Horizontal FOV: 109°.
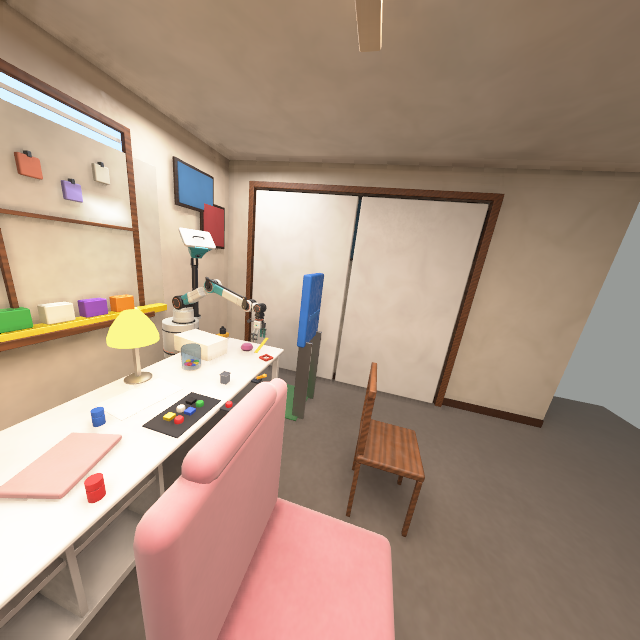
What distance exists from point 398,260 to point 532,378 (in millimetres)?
2061

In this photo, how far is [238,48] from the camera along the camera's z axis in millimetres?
1269

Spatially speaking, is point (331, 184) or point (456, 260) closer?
point (456, 260)

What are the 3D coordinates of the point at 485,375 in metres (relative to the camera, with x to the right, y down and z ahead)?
(1.994, 0.669, 2.739)

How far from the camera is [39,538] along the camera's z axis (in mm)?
639

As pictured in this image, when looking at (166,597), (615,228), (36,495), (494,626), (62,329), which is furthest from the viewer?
(615,228)

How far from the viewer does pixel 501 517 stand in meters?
1.630

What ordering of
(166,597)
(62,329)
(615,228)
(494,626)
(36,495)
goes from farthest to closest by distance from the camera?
(615,228) > (62,329) > (494,626) > (36,495) > (166,597)

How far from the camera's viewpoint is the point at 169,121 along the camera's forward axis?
208.5 centimetres

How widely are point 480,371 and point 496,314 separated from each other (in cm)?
70.9

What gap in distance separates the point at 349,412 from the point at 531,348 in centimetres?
216.9

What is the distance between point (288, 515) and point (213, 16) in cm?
235.3

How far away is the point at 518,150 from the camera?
1.925 m

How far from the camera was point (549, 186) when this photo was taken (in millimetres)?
2205

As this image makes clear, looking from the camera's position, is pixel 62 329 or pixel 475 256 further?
pixel 475 256

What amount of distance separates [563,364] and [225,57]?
4014 millimetres

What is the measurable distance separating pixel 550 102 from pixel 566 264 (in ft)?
5.346

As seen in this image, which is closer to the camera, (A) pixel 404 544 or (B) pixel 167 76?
(A) pixel 404 544

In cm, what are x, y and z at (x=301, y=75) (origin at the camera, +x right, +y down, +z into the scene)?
(-11.4, -151.2, 140.5)

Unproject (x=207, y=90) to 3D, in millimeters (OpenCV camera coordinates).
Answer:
(-815, -1663, 1647)

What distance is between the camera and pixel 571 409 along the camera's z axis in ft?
10.501

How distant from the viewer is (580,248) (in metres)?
2.254

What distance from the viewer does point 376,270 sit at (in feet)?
8.811
